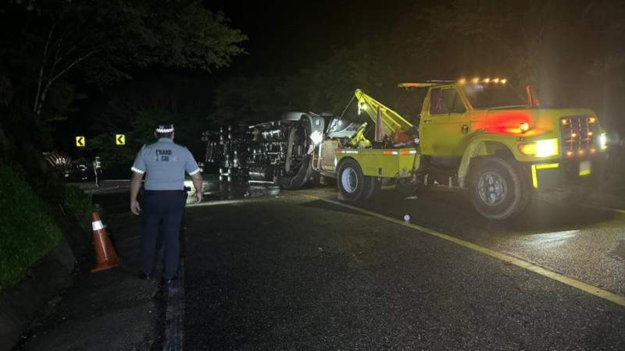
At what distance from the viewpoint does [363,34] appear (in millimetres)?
21141

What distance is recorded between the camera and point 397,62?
19562mm

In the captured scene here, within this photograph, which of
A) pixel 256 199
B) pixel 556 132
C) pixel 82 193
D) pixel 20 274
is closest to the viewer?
pixel 20 274

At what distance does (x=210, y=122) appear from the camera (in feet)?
139

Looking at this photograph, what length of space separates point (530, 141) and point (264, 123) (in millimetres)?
12590

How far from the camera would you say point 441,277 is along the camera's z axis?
4.75 meters

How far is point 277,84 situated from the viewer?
108ft

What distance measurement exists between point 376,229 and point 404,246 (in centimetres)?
118

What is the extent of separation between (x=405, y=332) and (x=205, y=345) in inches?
59.3

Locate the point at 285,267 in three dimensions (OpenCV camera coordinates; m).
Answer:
(-0.32, 1.08, 5.37)

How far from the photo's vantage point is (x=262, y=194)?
45.4 feet

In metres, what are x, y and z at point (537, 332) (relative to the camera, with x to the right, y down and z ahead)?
(1.67, 1.17, 3.38)

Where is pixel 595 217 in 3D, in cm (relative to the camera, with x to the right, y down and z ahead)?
(462, 68, 745)

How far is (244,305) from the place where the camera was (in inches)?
165

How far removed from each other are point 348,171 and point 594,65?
34.7 feet

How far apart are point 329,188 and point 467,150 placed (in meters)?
6.97

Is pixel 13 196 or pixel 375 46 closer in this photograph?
pixel 13 196

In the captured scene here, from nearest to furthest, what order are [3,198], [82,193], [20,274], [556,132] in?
1. [20,274]
2. [3,198]
3. [556,132]
4. [82,193]

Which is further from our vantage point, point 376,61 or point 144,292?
point 376,61

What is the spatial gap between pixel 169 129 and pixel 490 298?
3.68 meters

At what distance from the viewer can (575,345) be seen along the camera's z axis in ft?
10.4

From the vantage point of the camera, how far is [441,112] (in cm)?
898

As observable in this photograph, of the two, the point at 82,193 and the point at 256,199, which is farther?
the point at 256,199
